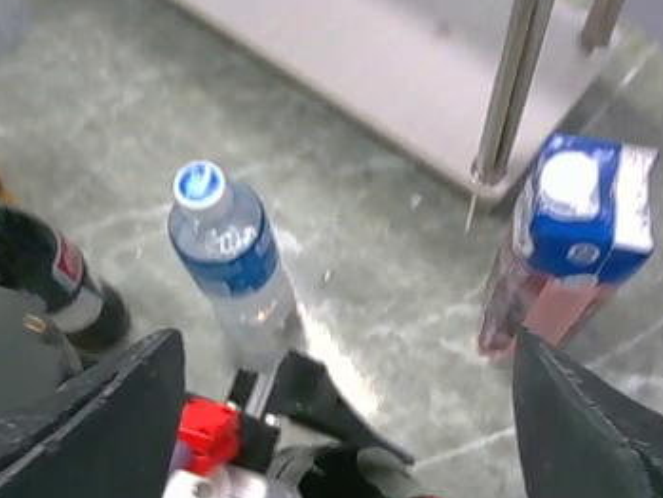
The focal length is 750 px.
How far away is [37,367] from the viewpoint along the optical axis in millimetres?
248

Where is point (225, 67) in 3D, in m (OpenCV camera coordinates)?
(-0.101, -0.174, 0.724)

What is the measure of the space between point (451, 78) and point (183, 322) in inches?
11.87

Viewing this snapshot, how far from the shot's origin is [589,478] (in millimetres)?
91

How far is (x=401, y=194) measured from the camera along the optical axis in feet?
2.159

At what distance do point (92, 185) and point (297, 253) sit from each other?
19.9cm

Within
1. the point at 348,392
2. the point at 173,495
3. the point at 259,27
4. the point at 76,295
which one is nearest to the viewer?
the point at 173,495

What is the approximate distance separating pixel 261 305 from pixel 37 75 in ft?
1.183

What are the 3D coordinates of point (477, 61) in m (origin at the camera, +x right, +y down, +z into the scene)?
(0.124, -0.159, 0.630)

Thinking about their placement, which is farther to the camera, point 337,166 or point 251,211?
point 337,166

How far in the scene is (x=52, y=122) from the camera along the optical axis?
711 mm

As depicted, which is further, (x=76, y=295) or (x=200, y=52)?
(x=200, y=52)

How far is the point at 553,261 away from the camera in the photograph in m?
0.412

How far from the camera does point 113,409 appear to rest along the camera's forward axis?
11.2 centimetres

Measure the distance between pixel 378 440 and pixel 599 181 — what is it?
0.179m

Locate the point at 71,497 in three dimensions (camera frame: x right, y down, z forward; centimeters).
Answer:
(-3.4, 3.2, 9.8)

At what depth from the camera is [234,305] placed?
21.21 inches

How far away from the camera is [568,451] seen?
101 mm

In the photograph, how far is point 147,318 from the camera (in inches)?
24.73

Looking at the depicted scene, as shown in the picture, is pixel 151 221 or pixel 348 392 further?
pixel 151 221

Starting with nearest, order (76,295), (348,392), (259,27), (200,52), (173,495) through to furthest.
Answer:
(173,495) < (76,295) < (348,392) < (259,27) < (200,52)

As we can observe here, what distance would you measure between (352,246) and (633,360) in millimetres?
248

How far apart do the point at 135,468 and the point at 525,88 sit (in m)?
0.412
